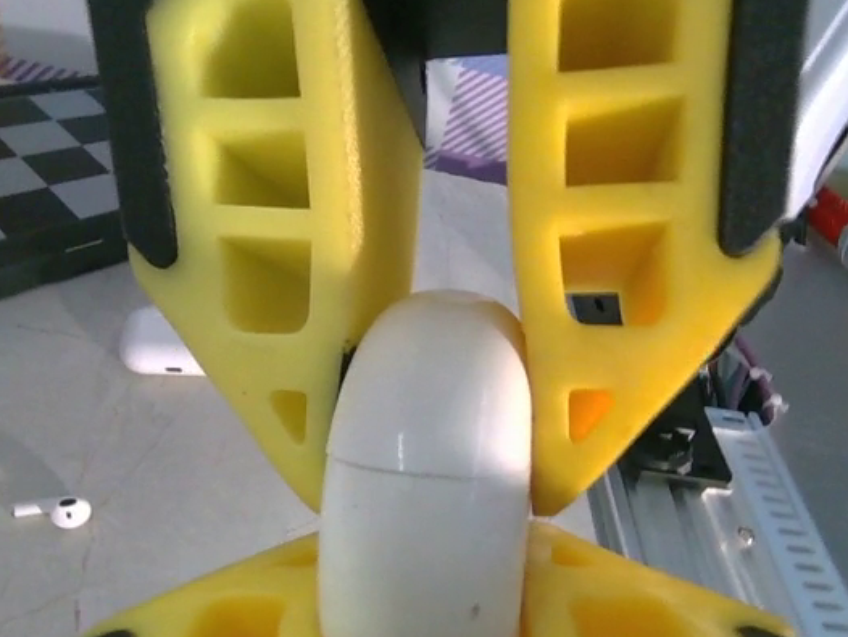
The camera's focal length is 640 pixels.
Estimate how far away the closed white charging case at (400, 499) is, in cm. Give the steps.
Physical span ≈ 2.0 cm
Endpoints: (324, 497), (530, 503)
Span in the image = √((530 - 324)² + (503 - 497)²) = 206 px
Depth = focal length · physical span / span in the image = 640 · 2.0 / 206 = 6.2 cm
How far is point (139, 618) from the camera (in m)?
0.061
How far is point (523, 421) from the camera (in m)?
0.063
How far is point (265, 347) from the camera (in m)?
0.069
